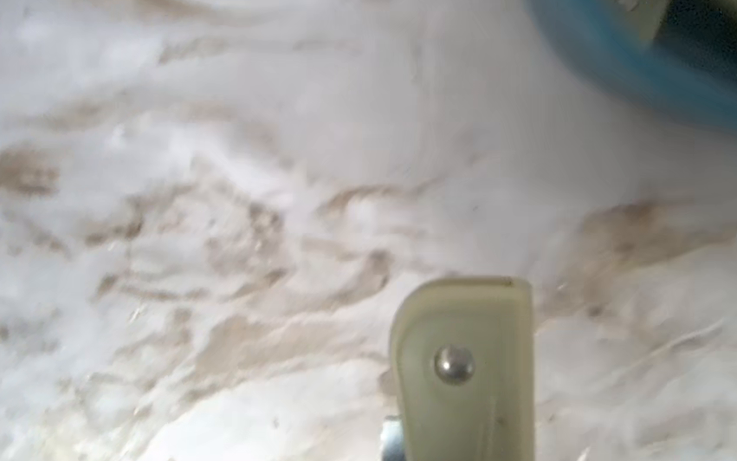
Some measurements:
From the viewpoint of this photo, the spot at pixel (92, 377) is 188 millimetres away.
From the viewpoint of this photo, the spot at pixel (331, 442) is 184 millimetres away.
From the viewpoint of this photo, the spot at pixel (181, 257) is 183 millimetres away.
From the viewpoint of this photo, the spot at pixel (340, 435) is 184 millimetres away.
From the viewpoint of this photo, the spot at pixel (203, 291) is 183 millimetres away.
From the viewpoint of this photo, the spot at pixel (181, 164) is 181 millimetres away.
